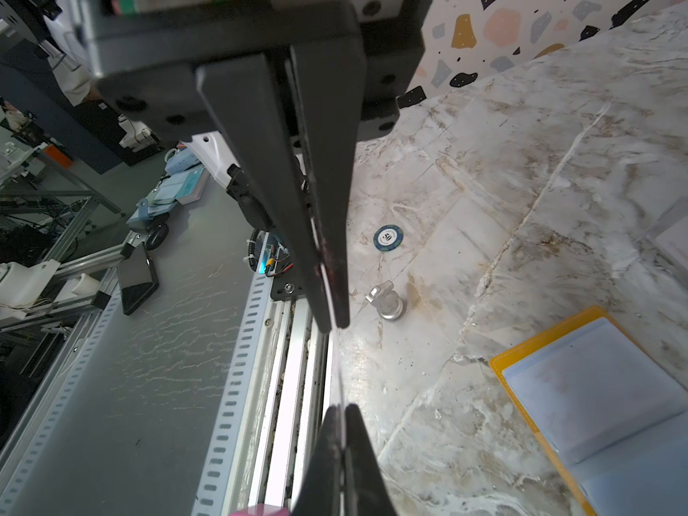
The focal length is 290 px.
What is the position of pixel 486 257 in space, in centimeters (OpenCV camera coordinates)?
(15.7, 0.0, 31.8)

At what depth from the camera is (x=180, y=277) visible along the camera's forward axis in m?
0.529

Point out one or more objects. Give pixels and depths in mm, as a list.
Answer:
- card holder (633,415): 204 mm

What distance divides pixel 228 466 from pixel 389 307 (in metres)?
0.234

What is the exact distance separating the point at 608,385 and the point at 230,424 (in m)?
0.360

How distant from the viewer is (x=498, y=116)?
1.386ft

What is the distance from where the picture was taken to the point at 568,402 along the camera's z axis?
0.727 feet

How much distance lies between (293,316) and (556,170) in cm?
35.9

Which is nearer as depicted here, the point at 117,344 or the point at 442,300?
the point at 442,300

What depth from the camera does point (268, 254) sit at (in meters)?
0.458

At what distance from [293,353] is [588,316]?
0.295 m

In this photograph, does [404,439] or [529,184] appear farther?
[529,184]

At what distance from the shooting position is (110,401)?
435 mm

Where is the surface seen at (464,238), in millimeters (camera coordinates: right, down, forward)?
(142, -22, 342)

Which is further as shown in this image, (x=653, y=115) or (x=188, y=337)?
(x=188, y=337)

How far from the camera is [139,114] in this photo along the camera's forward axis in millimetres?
85

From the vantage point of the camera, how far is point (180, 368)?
1.350 ft

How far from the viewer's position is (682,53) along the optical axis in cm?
35.4
